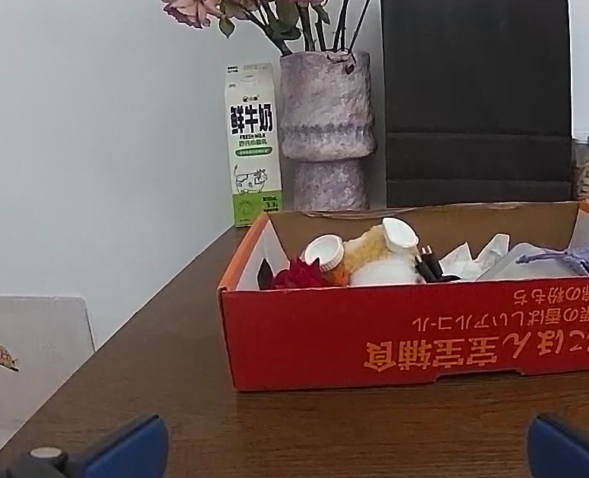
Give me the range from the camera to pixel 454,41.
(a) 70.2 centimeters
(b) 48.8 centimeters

(a)

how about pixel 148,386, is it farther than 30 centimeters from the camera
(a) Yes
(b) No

(a)

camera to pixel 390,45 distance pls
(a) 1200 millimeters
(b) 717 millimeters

(b)

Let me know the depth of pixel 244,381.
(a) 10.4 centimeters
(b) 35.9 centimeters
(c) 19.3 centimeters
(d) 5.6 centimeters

(b)

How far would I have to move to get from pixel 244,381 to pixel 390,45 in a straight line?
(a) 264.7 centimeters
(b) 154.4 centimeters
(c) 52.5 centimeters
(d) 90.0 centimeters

(c)

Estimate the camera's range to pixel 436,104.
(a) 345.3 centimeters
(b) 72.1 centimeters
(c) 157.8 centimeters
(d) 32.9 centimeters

(b)

